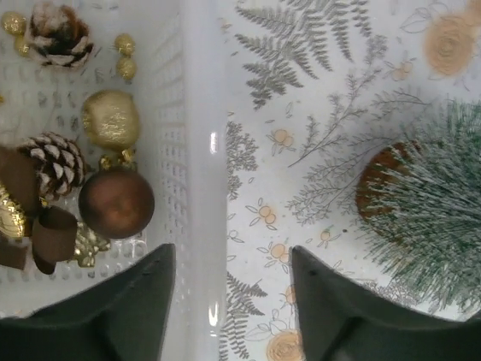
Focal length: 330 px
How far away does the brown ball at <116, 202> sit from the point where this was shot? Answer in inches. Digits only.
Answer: 8.2
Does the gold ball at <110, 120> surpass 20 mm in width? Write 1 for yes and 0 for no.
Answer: 1
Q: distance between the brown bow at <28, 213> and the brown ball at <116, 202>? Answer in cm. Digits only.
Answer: 5.1
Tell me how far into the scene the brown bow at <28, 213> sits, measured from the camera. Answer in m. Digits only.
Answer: 0.197
